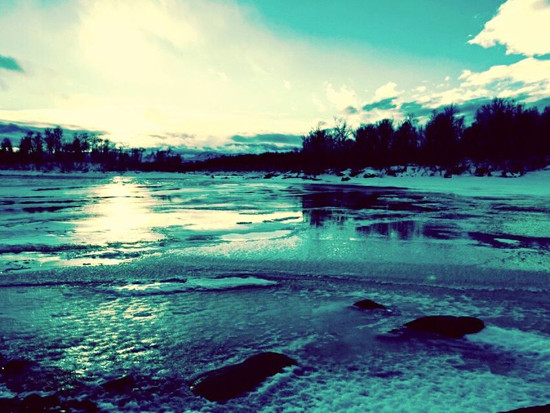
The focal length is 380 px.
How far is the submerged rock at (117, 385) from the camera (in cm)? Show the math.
Edges: (103, 389), (135, 380)
Physical size ≈ 24.4 cm
Size in pixels = √((135 - 103)² + (389 - 380)²) = 33 px
Distance from the camera = focal length · physical size / size in pixels = 380 · 24.4 / 33 = 281.0 cm
